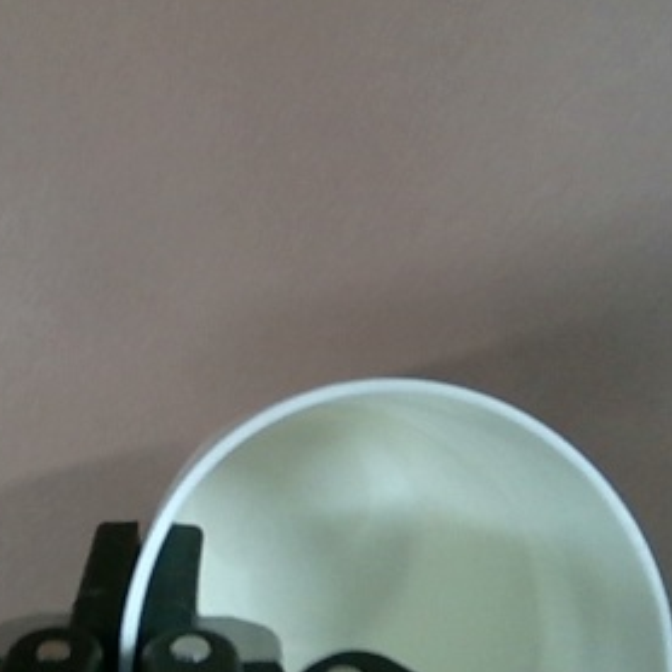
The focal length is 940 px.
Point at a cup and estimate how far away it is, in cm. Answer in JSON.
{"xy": [407, 520], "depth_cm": 19.3}
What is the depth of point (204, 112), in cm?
26.5
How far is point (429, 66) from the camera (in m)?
0.264
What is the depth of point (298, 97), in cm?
26.4
